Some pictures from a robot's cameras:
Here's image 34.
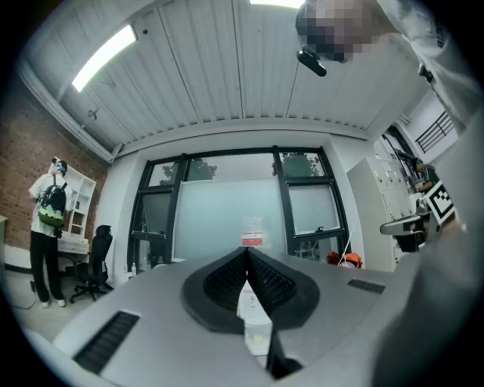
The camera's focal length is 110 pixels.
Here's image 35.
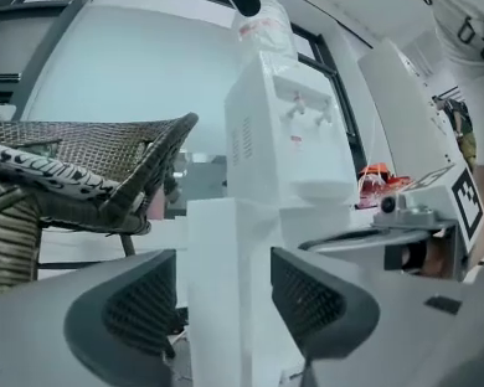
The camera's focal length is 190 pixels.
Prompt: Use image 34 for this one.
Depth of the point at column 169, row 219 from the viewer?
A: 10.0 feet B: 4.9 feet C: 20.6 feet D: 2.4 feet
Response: B

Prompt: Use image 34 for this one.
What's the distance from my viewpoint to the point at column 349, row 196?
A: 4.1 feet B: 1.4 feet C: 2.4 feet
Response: A

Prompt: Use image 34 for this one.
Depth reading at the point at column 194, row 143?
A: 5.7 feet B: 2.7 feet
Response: A

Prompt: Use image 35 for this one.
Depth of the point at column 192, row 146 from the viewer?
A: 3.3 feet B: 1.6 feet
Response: A

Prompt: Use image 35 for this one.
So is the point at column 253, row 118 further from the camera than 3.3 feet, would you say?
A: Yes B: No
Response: B

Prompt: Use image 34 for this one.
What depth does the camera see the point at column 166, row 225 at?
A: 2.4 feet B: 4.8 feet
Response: B

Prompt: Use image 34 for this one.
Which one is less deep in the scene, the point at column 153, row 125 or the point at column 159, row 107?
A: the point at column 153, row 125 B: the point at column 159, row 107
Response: B

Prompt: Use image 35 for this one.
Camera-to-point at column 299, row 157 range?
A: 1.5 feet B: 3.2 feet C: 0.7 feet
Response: A

